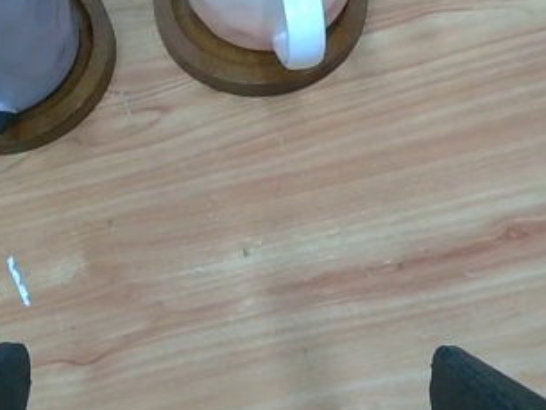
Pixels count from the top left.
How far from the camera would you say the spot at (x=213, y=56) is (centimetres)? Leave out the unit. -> 35.0
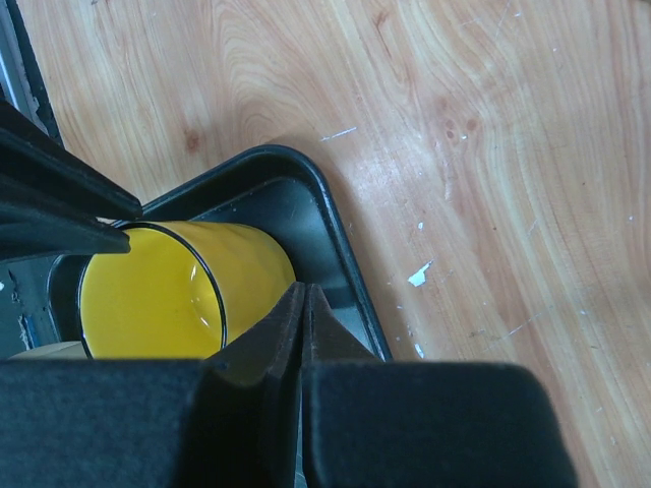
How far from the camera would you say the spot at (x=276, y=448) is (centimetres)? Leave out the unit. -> 6.2
